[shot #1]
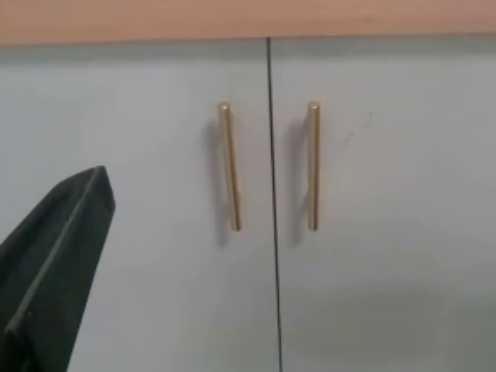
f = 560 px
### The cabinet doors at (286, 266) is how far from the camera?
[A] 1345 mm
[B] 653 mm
[B] 653 mm

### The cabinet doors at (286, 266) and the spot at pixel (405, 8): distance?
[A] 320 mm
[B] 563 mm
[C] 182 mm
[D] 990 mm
[A] 320 mm

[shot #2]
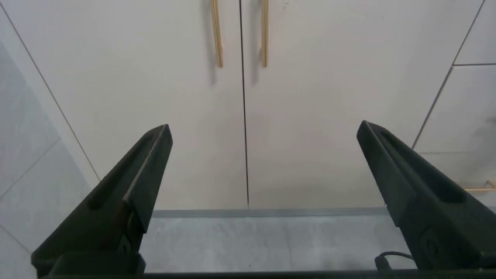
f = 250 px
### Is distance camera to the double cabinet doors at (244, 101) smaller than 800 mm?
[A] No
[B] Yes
[B] Yes

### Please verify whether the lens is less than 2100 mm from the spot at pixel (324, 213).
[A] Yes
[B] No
[A] Yes

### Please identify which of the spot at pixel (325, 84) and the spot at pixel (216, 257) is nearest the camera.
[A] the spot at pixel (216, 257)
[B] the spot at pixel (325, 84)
[B] the spot at pixel (325, 84)

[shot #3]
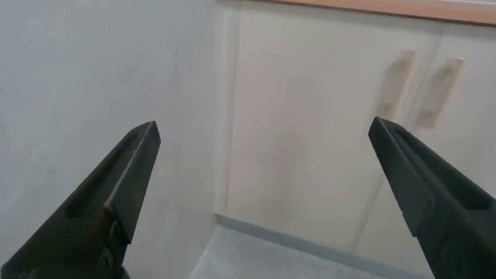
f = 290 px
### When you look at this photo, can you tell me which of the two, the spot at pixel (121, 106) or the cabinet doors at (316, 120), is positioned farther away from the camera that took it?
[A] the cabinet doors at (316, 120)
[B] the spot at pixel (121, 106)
[A] the cabinet doors at (316, 120)

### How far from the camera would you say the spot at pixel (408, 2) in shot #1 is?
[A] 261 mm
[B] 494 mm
[B] 494 mm

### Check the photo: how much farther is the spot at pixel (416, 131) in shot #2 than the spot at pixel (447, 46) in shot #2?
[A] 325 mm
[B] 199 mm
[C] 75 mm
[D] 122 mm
[D] 122 mm

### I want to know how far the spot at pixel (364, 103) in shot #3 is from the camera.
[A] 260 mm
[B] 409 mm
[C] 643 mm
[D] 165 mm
[C] 643 mm

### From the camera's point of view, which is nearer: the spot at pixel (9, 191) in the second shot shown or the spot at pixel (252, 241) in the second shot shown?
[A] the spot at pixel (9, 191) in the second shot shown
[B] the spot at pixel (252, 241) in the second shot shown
[A] the spot at pixel (9, 191) in the second shot shown

